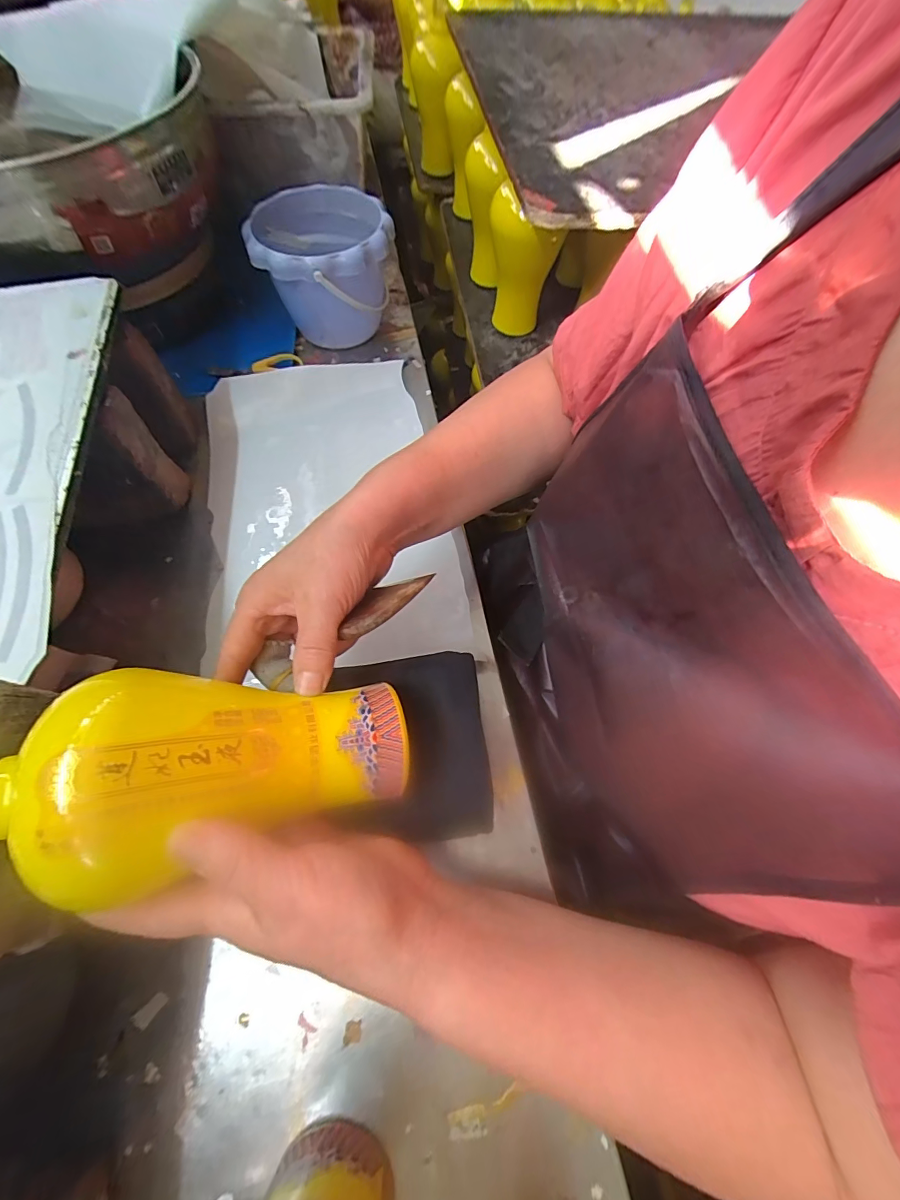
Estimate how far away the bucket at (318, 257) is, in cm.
50.9
